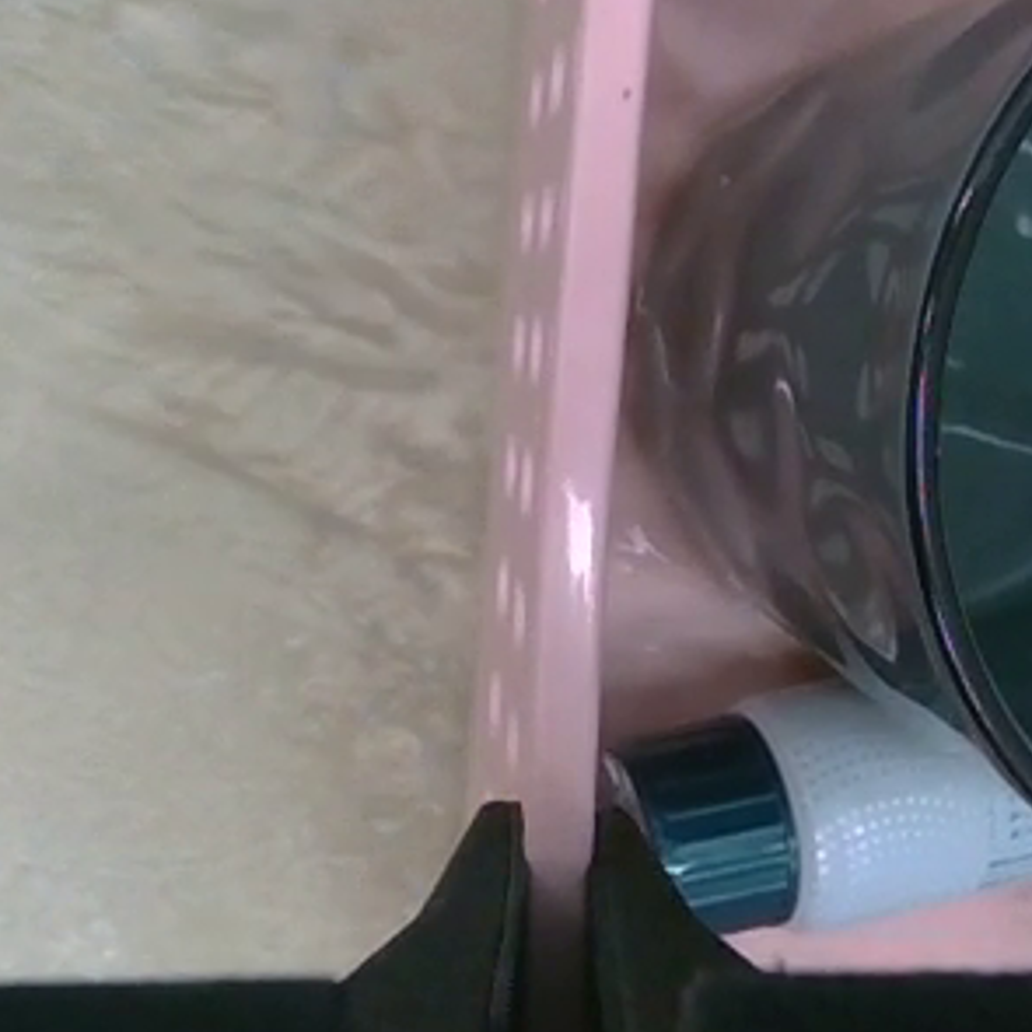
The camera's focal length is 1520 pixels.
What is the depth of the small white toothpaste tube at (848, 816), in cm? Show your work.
Real size ≈ 2.9 cm
Edges: (816, 686), (874, 917)
Apparent size = sqrt((874 - 816)^2 + (917 - 686)^2) = 238 px
Depth = focal length * real size / apparent size = 1520 * 2.9 / 238 = 18.5 cm
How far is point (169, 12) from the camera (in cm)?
19.0
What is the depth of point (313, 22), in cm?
19.5
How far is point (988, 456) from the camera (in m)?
0.20
